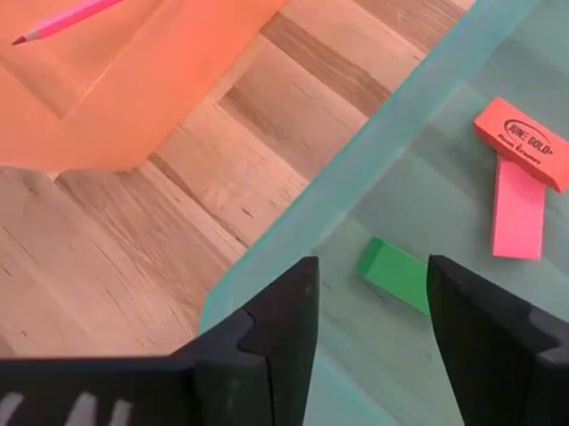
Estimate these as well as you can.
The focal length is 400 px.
Q1. Is the pink eraser seen at (x=518, y=216)'s width under 1 cm? True or false?
A1. false

Q2. Length of the pink eraser seen at (x=518, y=216)?
A2. Maybe 4 cm.

Q3. What's the camera depth reading for the green eraser seen at (x=388, y=266)?
A3. I'd estimate 19 cm.

